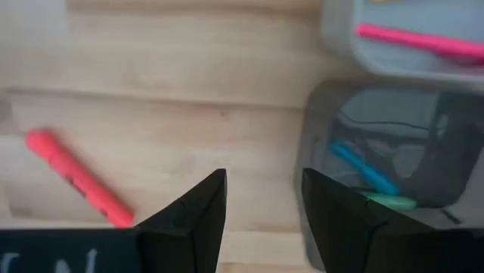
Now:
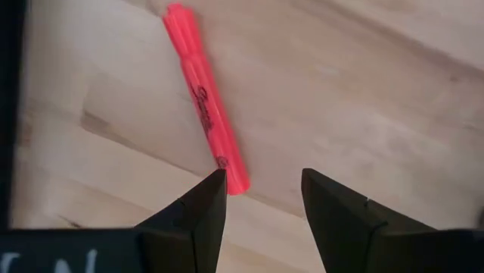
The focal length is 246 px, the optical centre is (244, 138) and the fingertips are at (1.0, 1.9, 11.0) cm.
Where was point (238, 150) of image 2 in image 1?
[117, 199]
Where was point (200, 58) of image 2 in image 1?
[61, 156]
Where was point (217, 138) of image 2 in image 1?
[93, 200]
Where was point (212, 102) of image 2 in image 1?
[80, 180]
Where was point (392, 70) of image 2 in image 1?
[184, 121]
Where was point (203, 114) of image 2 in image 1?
[77, 188]
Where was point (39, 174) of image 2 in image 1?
out of view
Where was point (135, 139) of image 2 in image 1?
[51, 215]
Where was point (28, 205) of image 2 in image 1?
out of view
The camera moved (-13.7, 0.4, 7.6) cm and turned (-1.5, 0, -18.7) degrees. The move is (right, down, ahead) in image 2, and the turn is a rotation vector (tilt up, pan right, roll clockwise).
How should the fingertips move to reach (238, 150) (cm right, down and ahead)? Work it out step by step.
Match in image 1: (117, 199)
Lens distortion: small
Corrected for the turn = (117, 199) rotated by (1.5, 0, 18.7) degrees = (106, 149)
Disparity in x = 106 − 238 = -132 px
Pixels from centre = 106 − 244 = -138 px
Depth = (focal length × move right − pixels from centre × move ahead) / disparity = (246 × (-13.7) − (-138) × 7.6) / (-132) = (-3370.2 − (-1048.8)) / (-132) = -2321.4 / (-132) = 17.6 cm
Right of the camera = (x − centre x) × depth / focal length = (238 − 244) × 17.6 / 246 = -0.4 cm
Down from the camera = (y − centre y) × depth / focal length = (150 − 138) × 17.6 / 246 = 0.9 cm
From the fingertips = (right, down, depth) − fingertips = (-0.4, 0.9, 17.6) − (1.0, 1.9, 11.0) = (-1.4, -1.0, 6.6) cm
Between the fingers? no
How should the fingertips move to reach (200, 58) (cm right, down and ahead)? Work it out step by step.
Match in image 1: (61, 156)
Lens distortion: small
Corrected for the turn = (61, 156) rotated by (1.5, 0, 18.7) degrees = (66, 90)
Disparity in x = 66 − 200 = -134 px
Pixels from centre = 66 − 244 = -178 px
Depth = (focal length × move right − pixels from centre × move ahead) / disparity = (246 × (-13.7) − (-178) × 7.6) / (-134) = (-3370.2 − (-1352.8)) / (-134) = -2017.4 / (-134) = 15.1 cm
Right of the camera = (x − centre x) × depth / focal length = (200 − 244) × 15.1 / 246 = -2.7 cm
Down from the camera = (y − centre y) × depth / focal length = (58 − 138) × 15.1 / 246 = -4.9 cm
From the fingertips = (right, down, depth) − fingertips = (-2.7, -4.9, 15.1) − (1.0, 1.9, 11.0) = (-3.7, -6.8, 4.1) cm
Between the fingers? no
